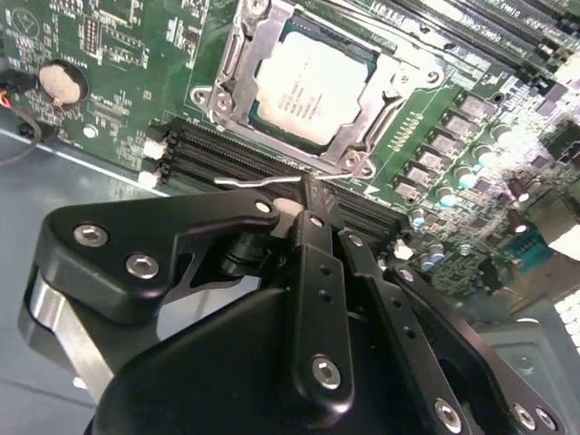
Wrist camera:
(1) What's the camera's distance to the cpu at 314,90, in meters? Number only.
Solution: 0.163
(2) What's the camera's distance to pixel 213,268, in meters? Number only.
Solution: 0.106
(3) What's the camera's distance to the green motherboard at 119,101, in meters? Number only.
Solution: 0.186
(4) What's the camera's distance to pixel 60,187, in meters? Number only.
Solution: 0.190
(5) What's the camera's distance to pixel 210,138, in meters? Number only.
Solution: 0.191
